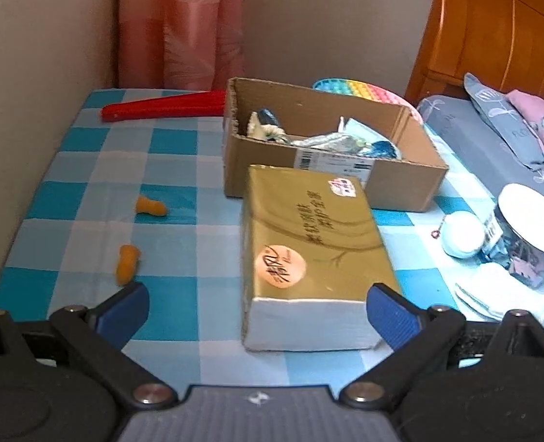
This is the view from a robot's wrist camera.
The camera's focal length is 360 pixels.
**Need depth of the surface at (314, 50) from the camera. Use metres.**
about 1.129 metres

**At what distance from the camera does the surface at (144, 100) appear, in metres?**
about 0.440 metres

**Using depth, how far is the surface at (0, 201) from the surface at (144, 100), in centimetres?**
about 26.2 centimetres

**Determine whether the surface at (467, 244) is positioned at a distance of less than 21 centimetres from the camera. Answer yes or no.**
no

